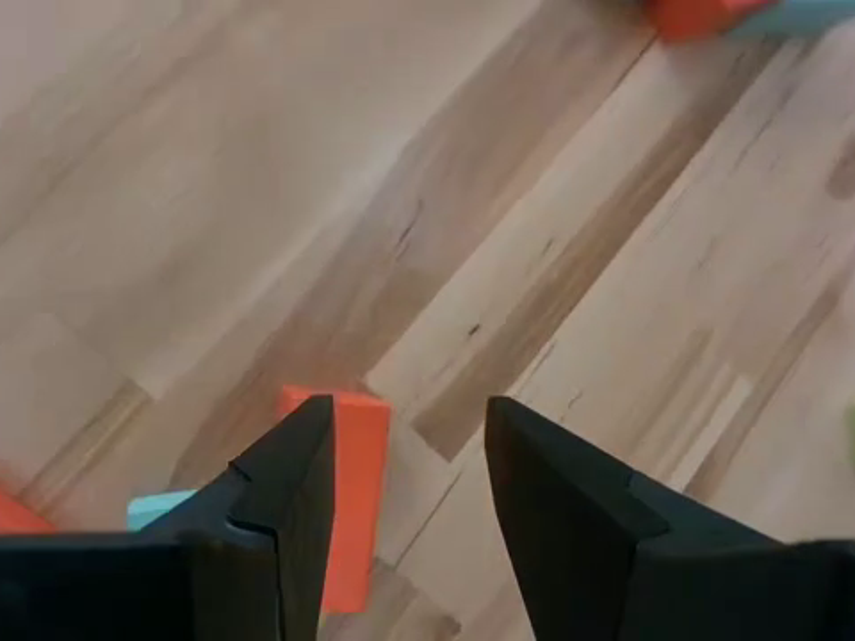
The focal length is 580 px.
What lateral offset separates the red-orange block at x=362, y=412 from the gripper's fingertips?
Left 13 mm.
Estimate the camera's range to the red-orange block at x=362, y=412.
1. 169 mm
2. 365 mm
1
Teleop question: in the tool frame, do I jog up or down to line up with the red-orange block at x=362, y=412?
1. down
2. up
1
